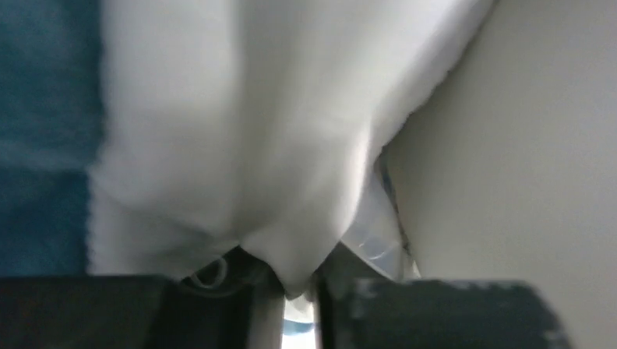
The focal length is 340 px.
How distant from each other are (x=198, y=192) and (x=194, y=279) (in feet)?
0.106

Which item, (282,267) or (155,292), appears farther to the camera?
(282,267)

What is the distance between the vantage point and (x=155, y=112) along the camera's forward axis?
88mm

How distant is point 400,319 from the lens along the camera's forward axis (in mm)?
30

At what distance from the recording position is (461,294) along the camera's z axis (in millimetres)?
32

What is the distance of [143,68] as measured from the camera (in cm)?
8.3

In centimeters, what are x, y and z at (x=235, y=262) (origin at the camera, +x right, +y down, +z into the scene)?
(-1.9, 2.3, 8.7)

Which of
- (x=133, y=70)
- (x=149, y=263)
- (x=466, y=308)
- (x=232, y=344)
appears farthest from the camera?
(x=149, y=263)

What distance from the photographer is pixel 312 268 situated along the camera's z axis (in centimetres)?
8.3

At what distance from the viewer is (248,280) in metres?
0.073

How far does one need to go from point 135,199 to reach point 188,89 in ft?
0.117

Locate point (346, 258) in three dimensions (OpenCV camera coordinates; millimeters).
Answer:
(10, 22, 89)

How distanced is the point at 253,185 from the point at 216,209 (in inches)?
0.53

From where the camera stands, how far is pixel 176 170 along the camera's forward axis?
0.312ft

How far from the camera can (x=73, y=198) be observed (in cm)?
9.2

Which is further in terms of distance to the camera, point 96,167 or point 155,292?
point 96,167

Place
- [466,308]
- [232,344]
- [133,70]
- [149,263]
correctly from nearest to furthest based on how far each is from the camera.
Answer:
1. [466,308]
2. [232,344]
3. [133,70]
4. [149,263]

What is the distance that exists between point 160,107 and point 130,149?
1.5 cm

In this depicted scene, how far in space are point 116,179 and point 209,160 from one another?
2.6 centimetres

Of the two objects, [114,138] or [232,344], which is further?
[114,138]

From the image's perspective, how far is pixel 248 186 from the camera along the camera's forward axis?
104 millimetres

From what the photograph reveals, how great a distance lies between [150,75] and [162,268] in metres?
0.060

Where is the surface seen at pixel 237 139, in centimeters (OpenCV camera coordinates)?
(-2.0, -1.0, 9.8)
